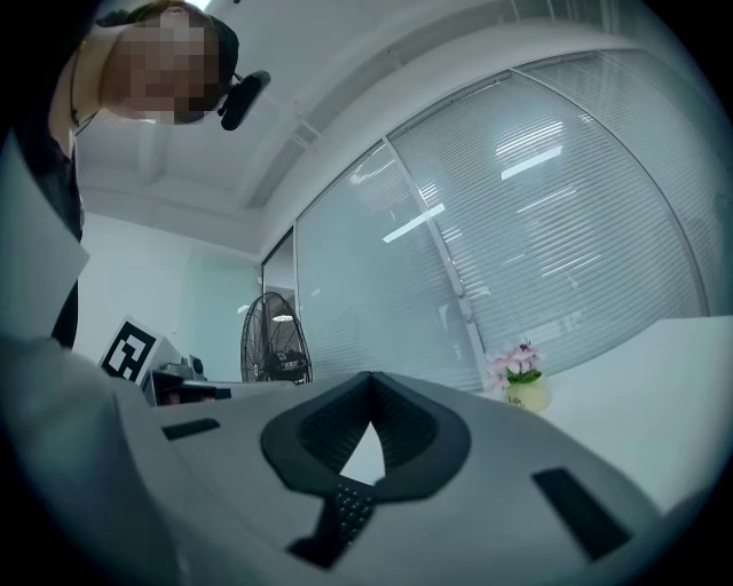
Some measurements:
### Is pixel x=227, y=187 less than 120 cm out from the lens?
no

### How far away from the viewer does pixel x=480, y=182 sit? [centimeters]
59.3

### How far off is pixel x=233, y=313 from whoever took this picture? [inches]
69.2

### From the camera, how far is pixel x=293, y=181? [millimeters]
1787

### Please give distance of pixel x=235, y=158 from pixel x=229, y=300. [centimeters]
187.2

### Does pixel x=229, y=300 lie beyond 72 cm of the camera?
yes

